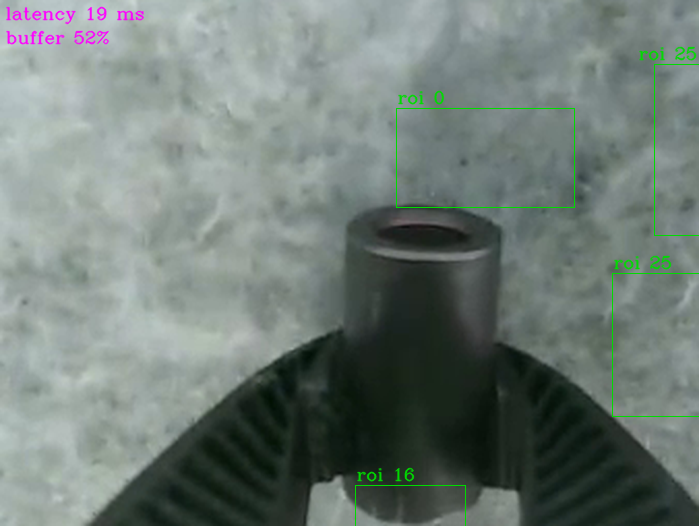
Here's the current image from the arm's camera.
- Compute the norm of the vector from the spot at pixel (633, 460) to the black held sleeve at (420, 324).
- about 28 mm
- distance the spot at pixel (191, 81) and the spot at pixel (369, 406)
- about 47 mm
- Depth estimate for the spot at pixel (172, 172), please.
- about 126 mm
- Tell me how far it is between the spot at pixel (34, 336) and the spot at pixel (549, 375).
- about 69 mm
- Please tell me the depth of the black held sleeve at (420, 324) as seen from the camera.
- about 107 mm
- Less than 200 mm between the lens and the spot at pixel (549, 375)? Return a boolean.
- true
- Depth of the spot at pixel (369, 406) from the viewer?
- about 113 mm
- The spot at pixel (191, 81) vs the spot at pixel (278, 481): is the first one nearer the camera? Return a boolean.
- false
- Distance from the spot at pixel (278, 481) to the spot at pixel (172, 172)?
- about 45 mm
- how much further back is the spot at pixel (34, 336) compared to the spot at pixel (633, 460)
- about 37 mm
